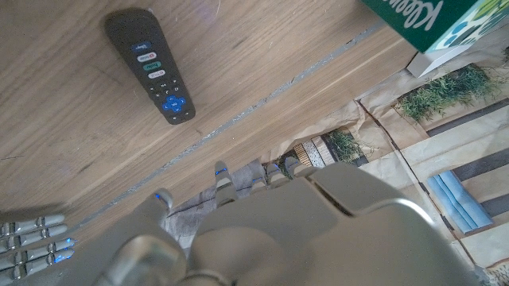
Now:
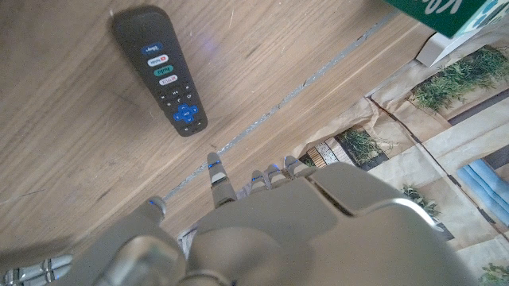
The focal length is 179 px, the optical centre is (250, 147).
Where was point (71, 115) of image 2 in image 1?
[53, 85]
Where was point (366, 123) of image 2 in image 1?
[352, 126]
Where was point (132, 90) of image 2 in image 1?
[116, 68]
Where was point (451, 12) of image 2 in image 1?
[425, 29]
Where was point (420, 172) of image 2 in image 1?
[395, 177]
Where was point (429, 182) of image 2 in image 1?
[401, 187]
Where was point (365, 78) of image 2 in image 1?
[355, 81]
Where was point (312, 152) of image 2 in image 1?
[299, 149]
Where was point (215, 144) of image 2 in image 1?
[200, 130]
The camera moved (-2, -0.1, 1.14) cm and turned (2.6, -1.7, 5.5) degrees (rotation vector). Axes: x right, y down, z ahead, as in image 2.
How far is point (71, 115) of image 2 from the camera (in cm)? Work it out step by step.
Same point in image 1: (53, 85)
Lens distortion: small, but non-square pixels can throw off triangulation
Depth by eye ≈ 16.2 cm
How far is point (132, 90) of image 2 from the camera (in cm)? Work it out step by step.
Same point in image 1: (116, 68)
Lens distortion: small, but non-square pixels can throw off triangulation
Depth by eye ≈ 17.3 cm
